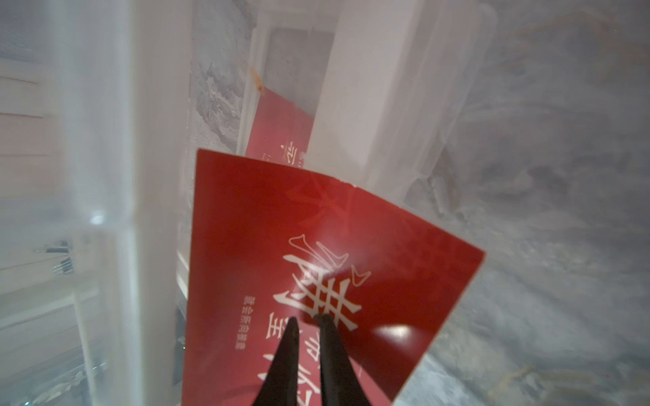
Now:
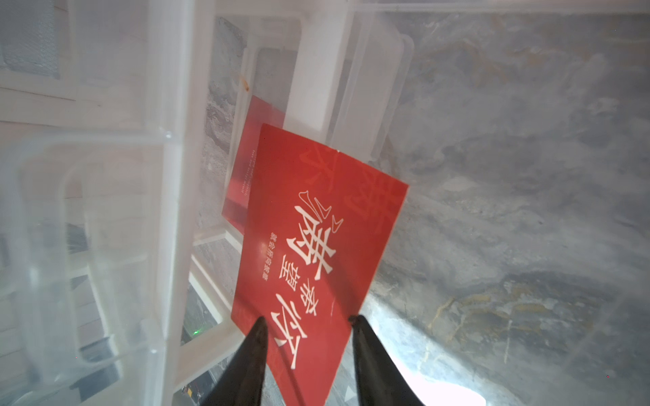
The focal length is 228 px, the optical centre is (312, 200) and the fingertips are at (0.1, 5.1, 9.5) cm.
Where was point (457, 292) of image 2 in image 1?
[537, 361]
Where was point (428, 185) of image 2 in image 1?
[503, 217]
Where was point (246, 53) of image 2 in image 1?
[255, 35]
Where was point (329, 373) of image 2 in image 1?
out of view
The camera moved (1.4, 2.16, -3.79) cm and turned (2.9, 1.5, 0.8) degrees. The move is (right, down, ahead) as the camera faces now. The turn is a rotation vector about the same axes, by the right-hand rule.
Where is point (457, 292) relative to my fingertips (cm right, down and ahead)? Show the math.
Match in image 1: (537, 361)
Lens distortion: small
Corrected for the turn = (537, 361) rotated by (-2.9, -1.5, -0.8) degrees = (536, 371)
Disparity in x = 536 − 457 = 79 px
Pixels from centre = 536 − 312 = 224 px
Depth = (focal length × move right − pixels from centre × move ahead) ÷ disparity = (228 × 1.4 − 224 × (-3.79)) ÷ 79 = (319.2 − (-848.96)) ÷ 79 = 1168.16 ÷ 79 = 14.8 cm
Right of the camera ≈ 9.5 cm
Down from the camera ≈ 5.6 cm
From the fingertips = (right, down, depth) − fingertips = (9.5, 5.6, 14.8) − (0.1, 5.1, 9.5) = (9.4, 0.5, 5.3) cm
If I closed now, would that point be between the fingertips? no
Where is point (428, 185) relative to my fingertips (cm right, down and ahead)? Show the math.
Match in image 1: (503, 217)
Lens distortion: small
Corrected for the turn = (503, 217) rotated by (-2.9, -1.5, -0.8) degrees = (494, 226)
Disparity in x = 494 − 428 = 66 px
Pixels from centre = 494 − 312 = 182 px
Depth = (focal length × move right − pixels from centre × move ahead) ÷ disparity = (228 × 1.4 − 182 × (-3.79)) ÷ 66 = (319.2 − (-689.78)) ÷ 66 = 1008.98 ÷ 66 = 15.3 cm
Right of the camera ≈ 7.9 cm
Down from the camera ≈ -0.9 cm
From the fingertips = (right, down, depth) − fingertips = (7.9, -0.9, 15.3) − (0.1, 5.1, 9.5) = (7.8, -6.0, 5.8) cm
If I closed now, would that point be between the fingertips? no
